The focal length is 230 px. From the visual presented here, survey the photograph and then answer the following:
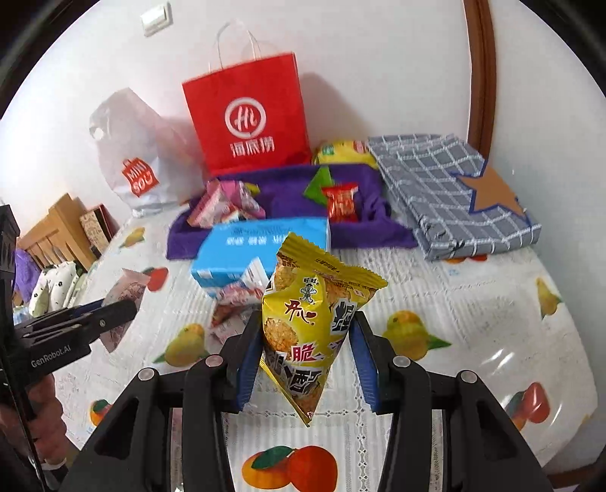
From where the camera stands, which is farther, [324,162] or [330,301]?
[324,162]

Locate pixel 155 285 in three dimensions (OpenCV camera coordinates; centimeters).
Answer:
(-24.0, 4.4, 31.0)

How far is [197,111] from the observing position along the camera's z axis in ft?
1.190

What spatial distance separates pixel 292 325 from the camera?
0.092 m

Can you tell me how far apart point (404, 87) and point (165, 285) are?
652 millimetres

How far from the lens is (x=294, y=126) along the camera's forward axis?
397 millimetres

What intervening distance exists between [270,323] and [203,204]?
0.931 ft

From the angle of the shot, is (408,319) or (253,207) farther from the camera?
(253,207)

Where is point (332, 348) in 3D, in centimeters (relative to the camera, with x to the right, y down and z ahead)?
(1.1, 4.0, 9.8)

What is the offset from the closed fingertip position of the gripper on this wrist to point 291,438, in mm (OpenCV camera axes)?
(-16, 122, 29)

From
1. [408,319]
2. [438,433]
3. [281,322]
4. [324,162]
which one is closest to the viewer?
[281,322]

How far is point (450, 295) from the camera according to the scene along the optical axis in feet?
0.786

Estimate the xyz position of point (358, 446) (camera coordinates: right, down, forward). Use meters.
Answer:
(0.043, 0.161, 0.147)

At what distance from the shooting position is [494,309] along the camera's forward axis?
0.212 metres

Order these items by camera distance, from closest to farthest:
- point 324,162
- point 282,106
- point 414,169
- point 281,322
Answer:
1. point 281,322
2. point 282,106
3. point 414,169
4. point 324,162

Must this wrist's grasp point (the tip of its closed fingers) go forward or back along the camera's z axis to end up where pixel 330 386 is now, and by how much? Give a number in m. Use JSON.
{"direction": "forward", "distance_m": 0.060}

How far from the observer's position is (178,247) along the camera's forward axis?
33.4cm

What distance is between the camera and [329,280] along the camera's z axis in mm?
97

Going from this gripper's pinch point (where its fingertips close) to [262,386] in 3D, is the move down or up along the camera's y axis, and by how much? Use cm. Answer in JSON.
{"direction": "down", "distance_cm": 8.5}

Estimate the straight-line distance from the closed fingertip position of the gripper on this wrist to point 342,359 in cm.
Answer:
10.5

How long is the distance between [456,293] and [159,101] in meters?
0.750

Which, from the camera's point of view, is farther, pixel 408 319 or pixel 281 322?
pixel 408 319

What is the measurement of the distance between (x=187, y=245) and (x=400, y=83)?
58.2cm

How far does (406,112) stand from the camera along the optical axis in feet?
1.528

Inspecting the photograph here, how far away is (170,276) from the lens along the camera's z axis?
32.1cm

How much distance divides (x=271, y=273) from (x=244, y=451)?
17.8 centimetres

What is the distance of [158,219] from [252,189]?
258 mm
